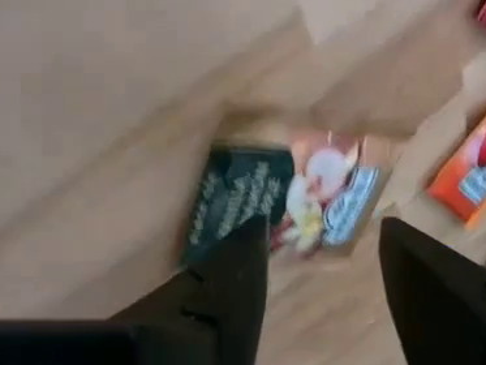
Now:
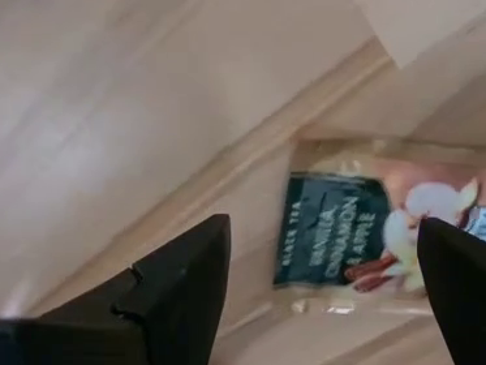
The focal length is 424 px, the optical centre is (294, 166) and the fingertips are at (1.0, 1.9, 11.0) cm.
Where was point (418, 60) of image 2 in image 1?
[330, 40]
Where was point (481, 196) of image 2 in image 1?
[360, 159]
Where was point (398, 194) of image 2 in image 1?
[300, 162]
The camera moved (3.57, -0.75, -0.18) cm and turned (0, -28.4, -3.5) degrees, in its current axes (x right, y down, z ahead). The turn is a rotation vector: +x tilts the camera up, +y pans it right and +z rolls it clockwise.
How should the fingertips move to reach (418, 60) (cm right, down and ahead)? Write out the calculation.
Match in image 1: (330, 40)
Lens distortion: small
Without the rotation = (330, 40) rotated by (0, 28.4, 3.5) degrees = (582, 25)
Shift in x = 582 − 418 = 164 px
Pixels from centre = 582 − 294 = 288 px
Depth = (focal length × move right − pixels from centre × move ahead) ÷ shift = (424 × 3.57 − 288 × (-0.18)) ÷ 164 = (1513.68 − (-51.84)) ÷ 164 = 1565.52 ÷ 164 = 9.5 cm
Right of the camera = (x − centre x) × depth ÷ focal length = (418 − 294) × 9.5 ÷ 424 = 2.8 cm
Down from the camera = (y − centre y) × depth ÷ focal length = (60 − 166) × 9.5 ÷ 424 = -2.4 cm
From the fingertips = (right, down, depth) − fingertips = (2.8, -2.4, 9.5) − (1.0, 1.9, 11.0) = (1.8, -4.3, -1.5) cm
Is that point where the fingertips would close? no
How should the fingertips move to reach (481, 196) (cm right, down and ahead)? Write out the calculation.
Match in image 1: (360, 159)
Lens distortion: small
Without the rotation = (360, 159) rotated by (0, 28.4, 3.5) degrees = (617, 170)
Shift in x = 617 − 481 = 136 px
Pixels from centre = 617 − 294 = 323 px
Depth = (focal length × move right − pixels from centre × move ahead) ÷ shift = (424 × 3.57 − 323 × (-0.18)) ÷ 136 = (1513.68 − (-58.14)) ÷ 136 = 1571.82 ÷ 136 = 11.6 cm
Right of the camera = (x − centre x) × depth ÷ focal length = (481 − 294) × 11.6 ÷ 424 = 5.1 cm
Down from the camera = (y − centre y) × depth ÷ focal length = (196 − 166) × 11.6 ÷ 424 = 0.8 cm
From the fingertips = (right, down, depth) − fingertips = (5.1, 0.8, 11.6) − (1.0, 1.9, 11.0) = (4.1, -1.1, 0.6) cm
Is that point where the fingertips would close? maybe
